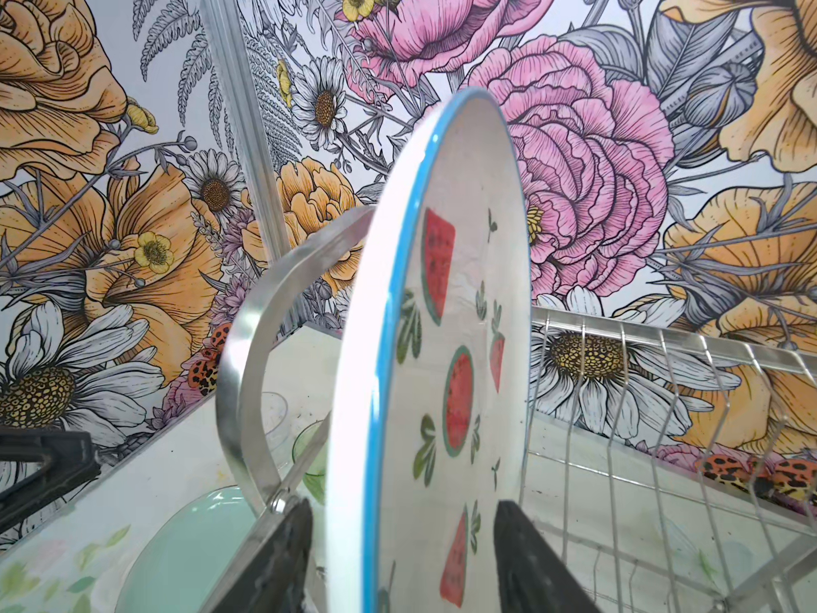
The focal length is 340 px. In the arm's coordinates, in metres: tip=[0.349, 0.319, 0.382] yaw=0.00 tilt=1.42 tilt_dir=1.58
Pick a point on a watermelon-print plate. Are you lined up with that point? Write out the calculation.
Watermelon-print plate: at (449, 481)
Going straight down, the gripper lands at: (399, 521)
Gap right in the picture ~ 0.019 m
Gap up in the picture ~ 0.031 m
Picture right, in the arm's axes = (cos(yaw), sin(yaw)) = (cos(0.00), sin(0.00)) = (1.000, 0.000)
Picture up, in the arm's axes = (-sin(yaw), cos(yaw)) = (0.000, 1.000)
Move = gap right * picture right + gap up * picture up = 0.019 * (1.000, 0.000) + 0.031 * (0.000, 1.000) = (0.019, 0.031) m
Target = tip + move = (0.349, 0.319) + (0.019, 0.031) = (0.368, 0.350) m
Length of the move = sqrt(0.019**2 + 0.031**2) = 0.036 m
Lined up (within 0.02 m)? 0.036 >= 0.02, so no
